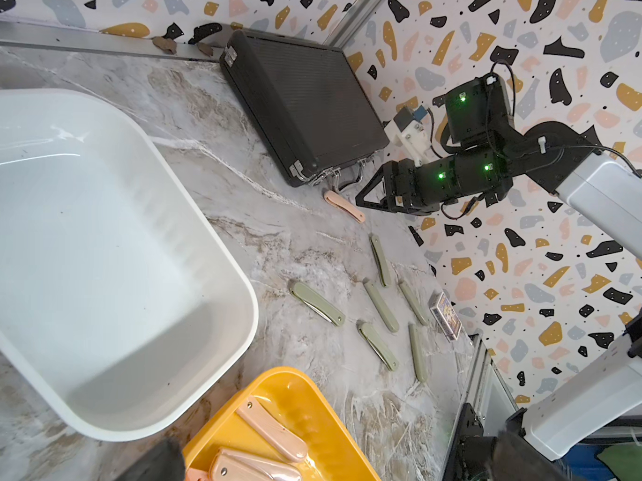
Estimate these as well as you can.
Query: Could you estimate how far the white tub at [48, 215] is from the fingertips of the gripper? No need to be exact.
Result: Approx. 307 mm.
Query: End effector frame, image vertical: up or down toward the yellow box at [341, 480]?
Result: Down.
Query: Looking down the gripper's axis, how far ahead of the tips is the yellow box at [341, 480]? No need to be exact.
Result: Approx. 157 mm.
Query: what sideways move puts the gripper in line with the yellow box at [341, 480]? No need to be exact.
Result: 4 mm to the right.
